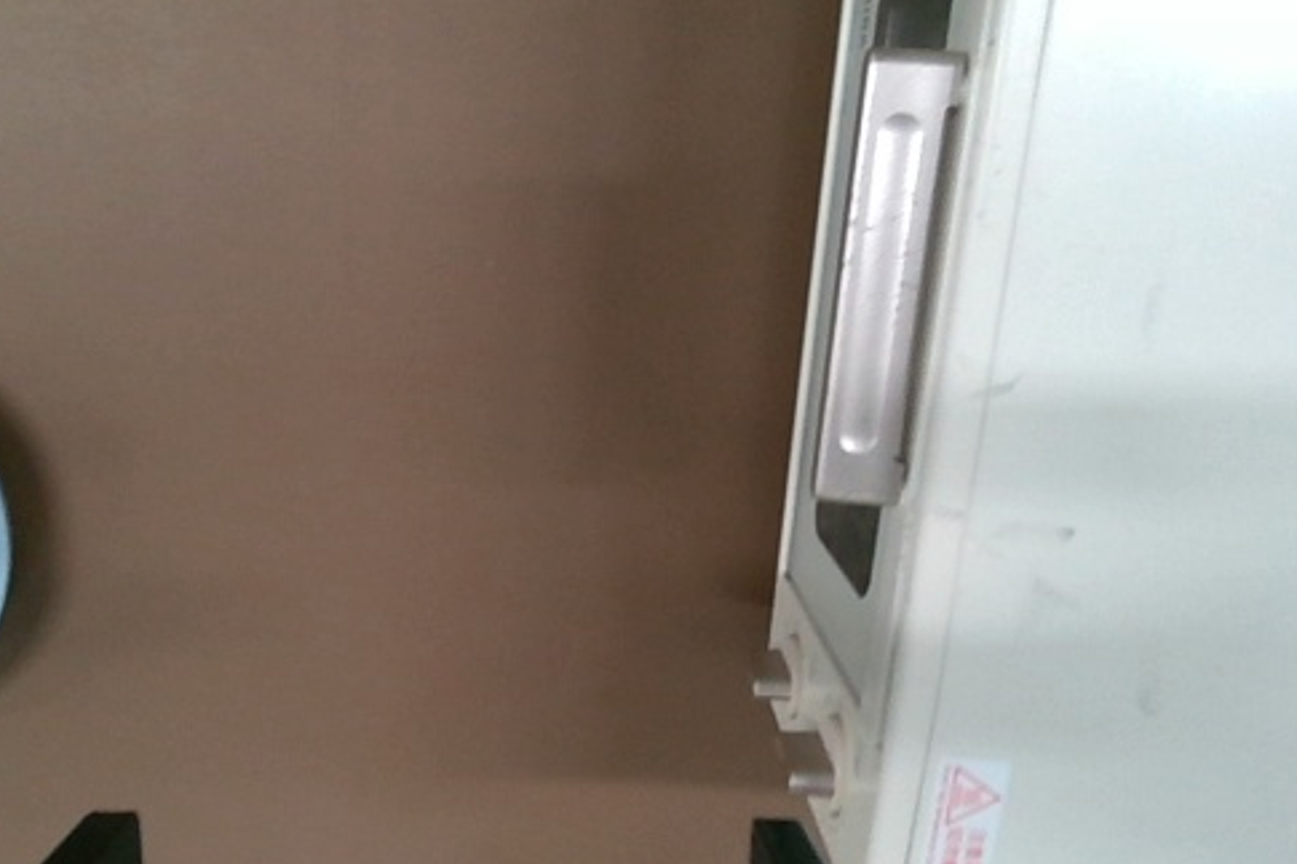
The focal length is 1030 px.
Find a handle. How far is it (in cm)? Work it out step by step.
Pixel: (907, 86)
Endpoints: (853, 500), (917, 53)
Size in pixels = √((917 - 853)² + (500 - 53)²) = 452 px
Actual size ≈ 13.1 cm
Depth = focal length · actual size / size in pixels = 1030 · 13.1 / 452 = 29.9 cm
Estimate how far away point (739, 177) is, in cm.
47.7
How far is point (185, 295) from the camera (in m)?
0.496
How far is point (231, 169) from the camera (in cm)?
48.0
